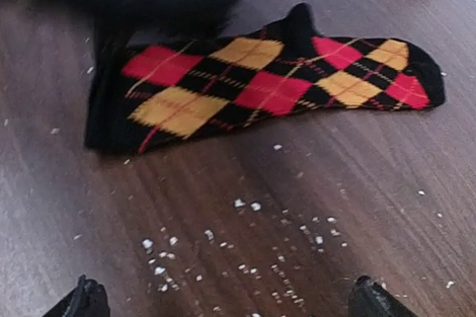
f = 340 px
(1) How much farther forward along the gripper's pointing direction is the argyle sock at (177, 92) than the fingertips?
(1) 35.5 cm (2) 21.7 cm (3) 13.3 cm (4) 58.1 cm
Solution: (3) 13.3 cm
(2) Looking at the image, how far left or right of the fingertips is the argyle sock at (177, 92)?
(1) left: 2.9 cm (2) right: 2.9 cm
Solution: (1) left: 2.9 cm
